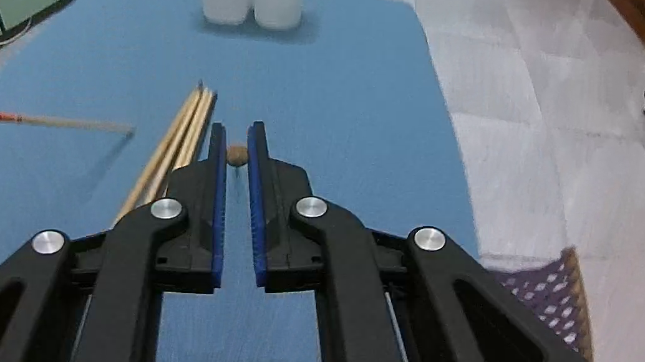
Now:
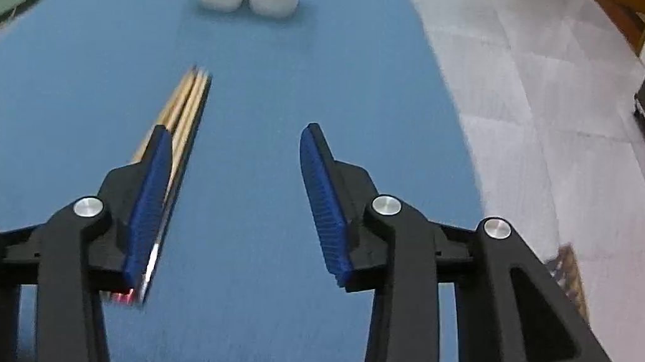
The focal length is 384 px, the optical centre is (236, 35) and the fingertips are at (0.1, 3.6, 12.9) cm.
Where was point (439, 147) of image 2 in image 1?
[430, 158]
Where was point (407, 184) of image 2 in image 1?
[399, 191]
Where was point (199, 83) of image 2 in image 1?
[205, 101]
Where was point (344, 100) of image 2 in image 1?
[346, 109]
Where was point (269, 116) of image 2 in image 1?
[271, 129]
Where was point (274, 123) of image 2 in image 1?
[279, 135]
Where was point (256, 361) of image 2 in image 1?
[251, 353]
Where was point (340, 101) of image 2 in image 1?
[343, 111]
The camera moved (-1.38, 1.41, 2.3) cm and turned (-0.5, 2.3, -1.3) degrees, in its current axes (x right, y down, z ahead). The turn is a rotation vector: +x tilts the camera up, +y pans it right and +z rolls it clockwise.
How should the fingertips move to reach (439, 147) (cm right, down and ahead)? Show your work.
In image 1: (430, 158)
Lens distortion: significant, but it mostly cancels in the depth
Without the rotation = (430, 158) rotated by (0.5, -2.3, 1.3) degrees = (408, 156)
Shift in x = 408 - 439 = -31 px
Pixels from centre = 408 - 236 = 172 px
Depth = (focal length * move right - pixels from centre * move ahead) / shift = (384 * (-1.38) - 172 * 2.3) / (-31) = (-529.92 - 395.6) / (-31) = -925.52 / (-31) = 29.9 cm
Right of the camera: about 18.3 cm
Down from the camera: about 10.2 cm
From the fingertips = (right, down, depth) - fingertips = (18.3, 10.2, 29.9) - (0.1, 3.6, 12.9) = (18.2, 6.6, 17.0) cm
Between the fingers? no
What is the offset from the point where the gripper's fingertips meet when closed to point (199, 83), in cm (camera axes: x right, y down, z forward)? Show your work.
In image 1: (205, 101)
Lens distortion: too large to triangulate
Depth by eye: about 38.0 cm
Right of the camera: about -3.6 cm
Down from the camera: about 4.9 cm
From the fingertips = (right, down, depth) - fingertips = (-3.6, 4.9, 38.0) - (0.1, 3.6, 12.9) = (-3.7, 1.3, 25.1) cm
Between the fingers? no
